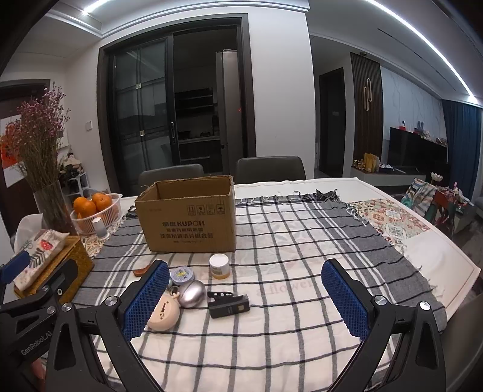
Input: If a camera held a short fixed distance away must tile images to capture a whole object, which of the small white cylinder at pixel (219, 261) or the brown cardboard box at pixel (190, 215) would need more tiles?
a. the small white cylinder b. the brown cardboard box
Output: b.
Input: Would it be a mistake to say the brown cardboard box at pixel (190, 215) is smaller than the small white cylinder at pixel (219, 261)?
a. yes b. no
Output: a.
